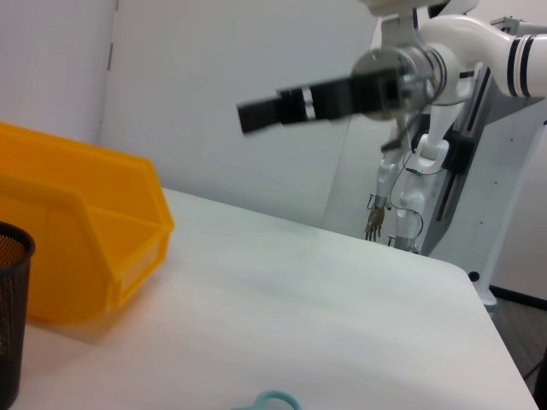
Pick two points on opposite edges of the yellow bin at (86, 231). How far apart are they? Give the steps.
True span: about 17.5 cm
Edge pixels: (48, 325), (94, 146)
Span in the image = sqrt((94 - 48)^2 + (325 - 146)^2) = 185 px
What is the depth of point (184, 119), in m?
0.842
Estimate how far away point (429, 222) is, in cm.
204.1
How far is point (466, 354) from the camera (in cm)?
53.1
